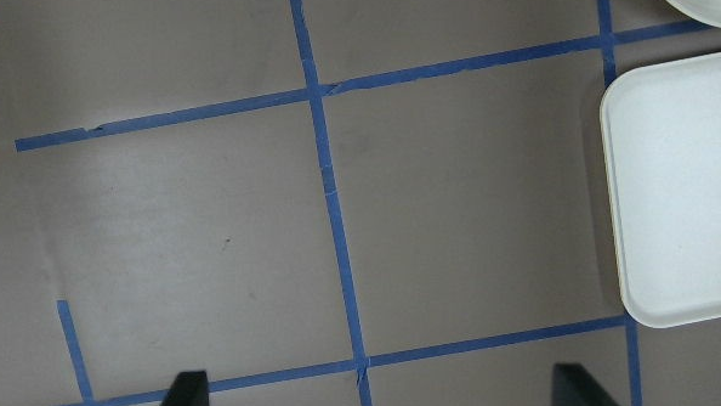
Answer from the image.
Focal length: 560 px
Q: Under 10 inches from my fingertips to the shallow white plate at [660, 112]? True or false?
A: false
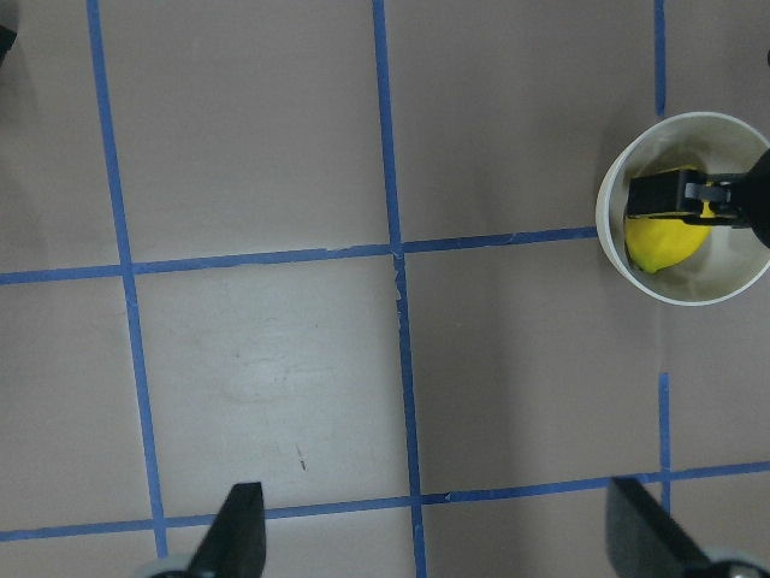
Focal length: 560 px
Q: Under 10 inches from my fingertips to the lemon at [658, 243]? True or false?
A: false
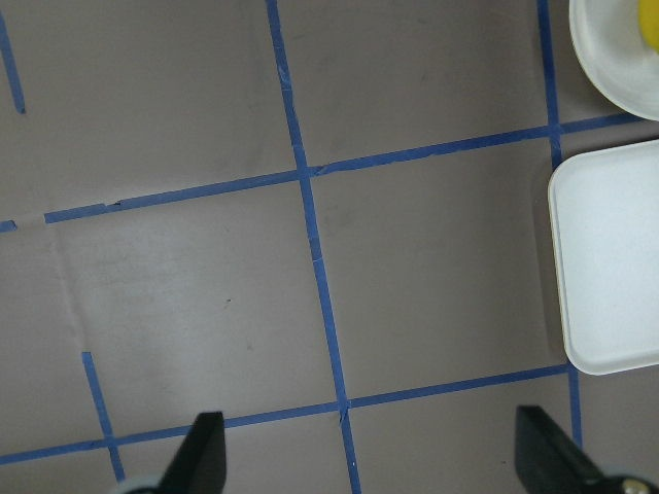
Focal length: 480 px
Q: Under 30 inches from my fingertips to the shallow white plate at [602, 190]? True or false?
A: true
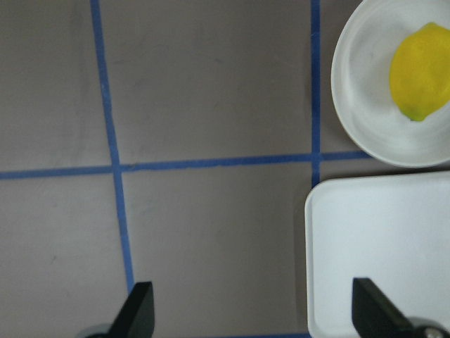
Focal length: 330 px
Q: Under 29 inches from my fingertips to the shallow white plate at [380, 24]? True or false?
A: true
